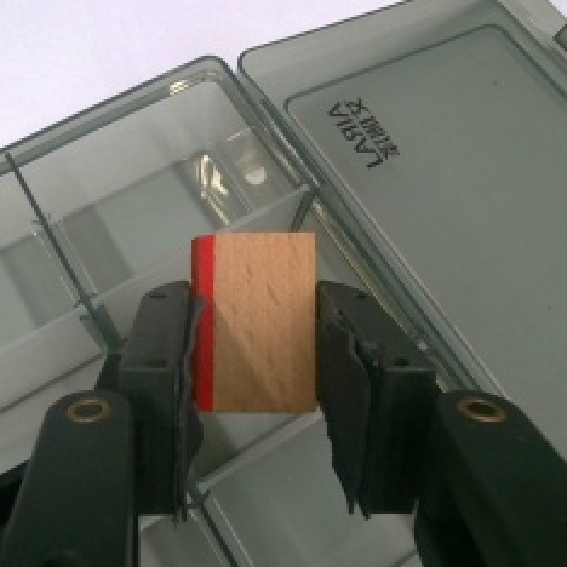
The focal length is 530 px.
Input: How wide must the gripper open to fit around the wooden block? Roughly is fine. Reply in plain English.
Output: Something like 2cm.
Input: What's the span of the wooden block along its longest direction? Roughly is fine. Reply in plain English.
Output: 3cm, roughly.
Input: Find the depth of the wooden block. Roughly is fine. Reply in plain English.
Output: Looks like 9cm.
